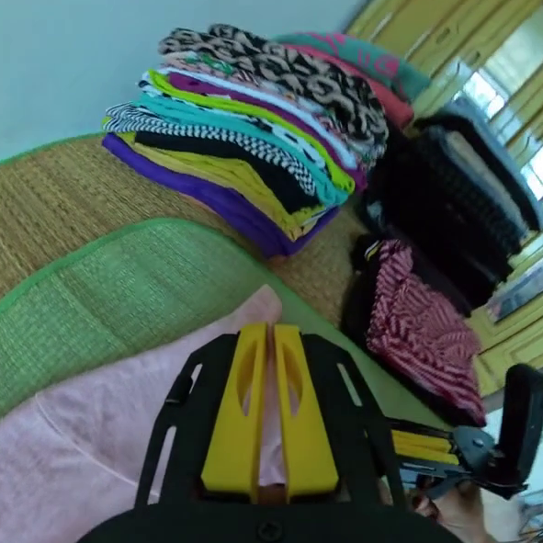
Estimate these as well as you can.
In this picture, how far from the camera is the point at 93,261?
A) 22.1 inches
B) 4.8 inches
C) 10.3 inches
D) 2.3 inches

C

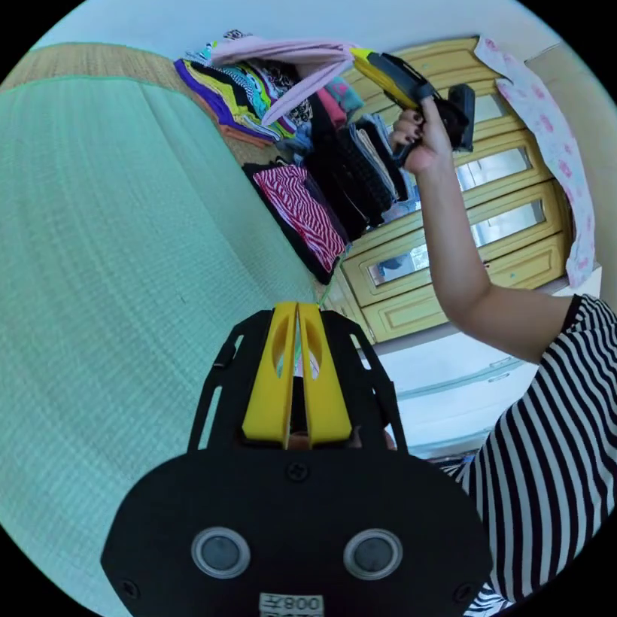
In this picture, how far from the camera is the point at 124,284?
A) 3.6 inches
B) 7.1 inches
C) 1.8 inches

B

